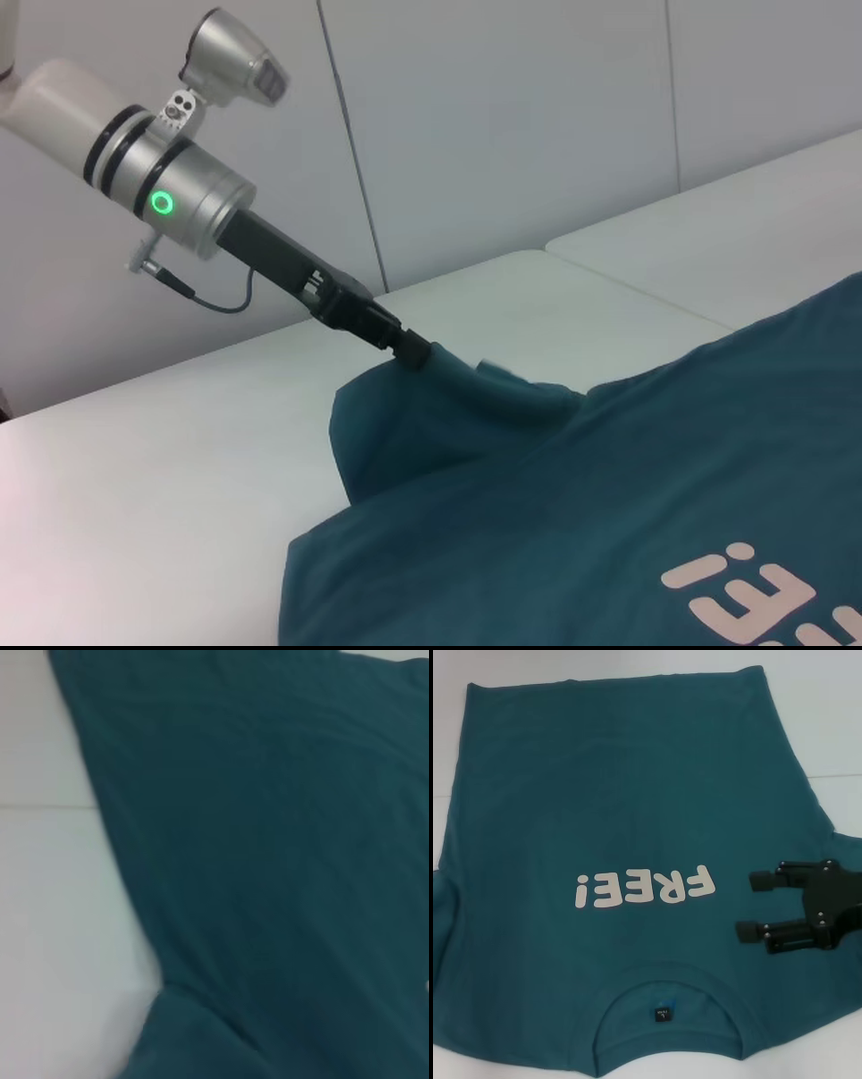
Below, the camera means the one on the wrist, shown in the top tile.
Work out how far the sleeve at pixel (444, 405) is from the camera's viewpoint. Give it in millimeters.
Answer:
533 millimeters
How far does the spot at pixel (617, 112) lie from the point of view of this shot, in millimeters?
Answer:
927 millimeters
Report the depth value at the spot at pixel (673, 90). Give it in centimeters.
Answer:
94.3 centimeters
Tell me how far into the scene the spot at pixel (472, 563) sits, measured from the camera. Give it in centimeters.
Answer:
45.3 centimeters
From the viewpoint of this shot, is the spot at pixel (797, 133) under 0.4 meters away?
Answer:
Nope
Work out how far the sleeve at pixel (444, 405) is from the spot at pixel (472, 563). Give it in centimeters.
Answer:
11.3 centimeters
